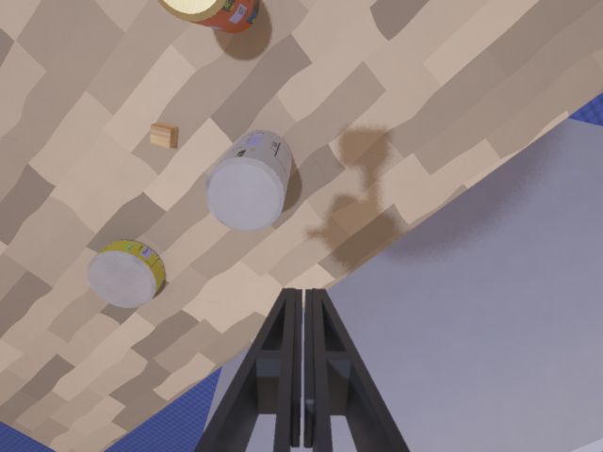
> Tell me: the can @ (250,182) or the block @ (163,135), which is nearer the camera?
can
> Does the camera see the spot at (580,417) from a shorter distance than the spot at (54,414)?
yes
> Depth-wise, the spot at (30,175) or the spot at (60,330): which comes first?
spot at (30,175)
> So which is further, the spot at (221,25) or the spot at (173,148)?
spot at (173,148)
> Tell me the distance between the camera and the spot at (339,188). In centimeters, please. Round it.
41
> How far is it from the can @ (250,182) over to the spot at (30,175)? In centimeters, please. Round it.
31
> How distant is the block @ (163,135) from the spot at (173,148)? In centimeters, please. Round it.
3
